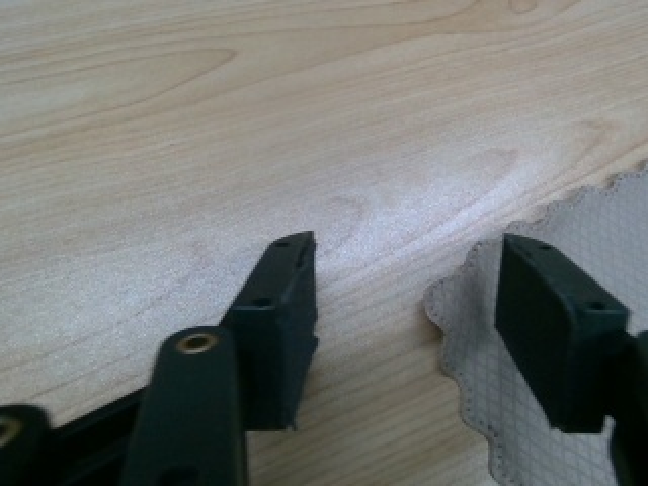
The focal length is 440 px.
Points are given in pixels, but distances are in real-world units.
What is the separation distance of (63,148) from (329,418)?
10.1 centimetres

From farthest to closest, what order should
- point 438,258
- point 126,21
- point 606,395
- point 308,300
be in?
point 126,21 > point 438,258 > point 308,300 > point 606,395

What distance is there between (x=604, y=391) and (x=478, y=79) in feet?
0.353

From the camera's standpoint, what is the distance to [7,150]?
12.6 centimetres

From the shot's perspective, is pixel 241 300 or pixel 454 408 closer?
pixel 241 300

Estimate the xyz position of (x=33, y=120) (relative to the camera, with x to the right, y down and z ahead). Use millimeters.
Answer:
(-81, -34, 130)

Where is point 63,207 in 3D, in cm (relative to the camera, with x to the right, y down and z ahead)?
(-6.7, -0.9, 12.0)

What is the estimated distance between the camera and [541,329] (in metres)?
0.073

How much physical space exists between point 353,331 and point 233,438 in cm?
6.1

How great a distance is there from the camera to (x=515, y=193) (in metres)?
0.124

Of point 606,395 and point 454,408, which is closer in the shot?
point 606,395

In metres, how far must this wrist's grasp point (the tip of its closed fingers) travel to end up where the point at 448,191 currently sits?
0.030

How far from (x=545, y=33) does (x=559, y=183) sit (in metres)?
0.062

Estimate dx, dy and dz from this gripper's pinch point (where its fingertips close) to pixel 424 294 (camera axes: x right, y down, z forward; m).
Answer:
(0.006, 0.006, 0.000)

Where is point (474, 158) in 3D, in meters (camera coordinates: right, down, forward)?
(0.045, -0.025, 0.128)

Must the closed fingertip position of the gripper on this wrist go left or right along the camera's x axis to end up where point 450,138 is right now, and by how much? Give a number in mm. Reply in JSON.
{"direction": "right", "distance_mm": 18}

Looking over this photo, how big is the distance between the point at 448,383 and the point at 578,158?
0.268ft

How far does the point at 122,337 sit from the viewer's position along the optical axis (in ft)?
0.354

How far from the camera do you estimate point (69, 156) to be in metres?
0.126

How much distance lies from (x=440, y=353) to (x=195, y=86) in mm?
105

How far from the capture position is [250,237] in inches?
4.64

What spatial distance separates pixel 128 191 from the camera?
0.402ft

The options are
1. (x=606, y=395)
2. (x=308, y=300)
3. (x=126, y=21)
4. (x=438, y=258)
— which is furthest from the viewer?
(x=126, y=21)

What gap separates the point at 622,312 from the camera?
63 millimetres

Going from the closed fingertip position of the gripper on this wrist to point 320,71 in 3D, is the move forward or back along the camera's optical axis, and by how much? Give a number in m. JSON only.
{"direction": "forward", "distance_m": 0.027}

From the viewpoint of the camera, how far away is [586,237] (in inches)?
4.70

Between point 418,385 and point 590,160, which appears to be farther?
point 590,160
